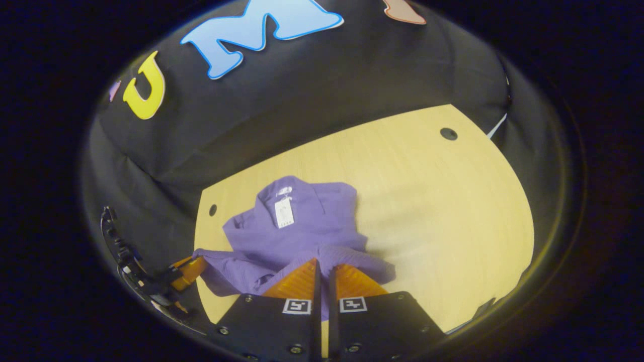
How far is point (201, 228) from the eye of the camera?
1.682ft

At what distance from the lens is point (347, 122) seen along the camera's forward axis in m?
0.486

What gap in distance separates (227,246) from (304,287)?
0.467m

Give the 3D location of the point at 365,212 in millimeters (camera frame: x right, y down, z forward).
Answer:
(95, 70, 345)

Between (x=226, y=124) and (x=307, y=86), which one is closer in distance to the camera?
(x=307, y=86)

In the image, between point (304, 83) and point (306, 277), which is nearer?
point (306, 277)

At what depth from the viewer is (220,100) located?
0.330m

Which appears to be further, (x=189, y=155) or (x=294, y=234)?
(x=189, y=155)

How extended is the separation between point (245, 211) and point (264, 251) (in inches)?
7.31

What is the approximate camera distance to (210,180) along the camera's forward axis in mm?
664

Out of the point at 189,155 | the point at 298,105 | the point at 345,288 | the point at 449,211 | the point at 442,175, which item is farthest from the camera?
the point at 189,155

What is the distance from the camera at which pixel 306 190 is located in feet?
1.329

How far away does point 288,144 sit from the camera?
54.1cm

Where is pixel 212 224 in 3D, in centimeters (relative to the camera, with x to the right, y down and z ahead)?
(-42.5, 17.3, 50.1)

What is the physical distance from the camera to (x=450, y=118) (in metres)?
0.379

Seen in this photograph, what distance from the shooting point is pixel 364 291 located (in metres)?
0.082

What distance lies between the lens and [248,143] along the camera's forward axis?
501 millimetres

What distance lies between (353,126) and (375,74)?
219 mm

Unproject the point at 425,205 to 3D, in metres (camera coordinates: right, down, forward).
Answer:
(0.223, 0.050, 0.298)

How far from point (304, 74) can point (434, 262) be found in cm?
55.8

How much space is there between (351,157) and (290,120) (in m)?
0.223

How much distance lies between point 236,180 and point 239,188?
6.1 cm

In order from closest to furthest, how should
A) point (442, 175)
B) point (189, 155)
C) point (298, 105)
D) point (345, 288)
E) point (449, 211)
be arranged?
1. point (345, 288)
2. point (449, 211)
3. point (442, 175)
4. point (298, 105)
5. point (189, 155)
